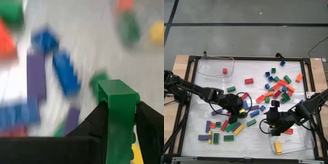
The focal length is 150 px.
Please report the distance between the lens and the long green studded plastic brick at [118, 113]. -> roughly 9 cm
Need depth of the spot at pixel [53, 56] from the camera. -> roughly 23 cm
What's the distance from my viewpoint to the spot at pixel [87, 121]? -> roughly 7 cm
If I'm looking through this camera, how far away is the spot at pixel [16, 81]? -> roughly 23 cm
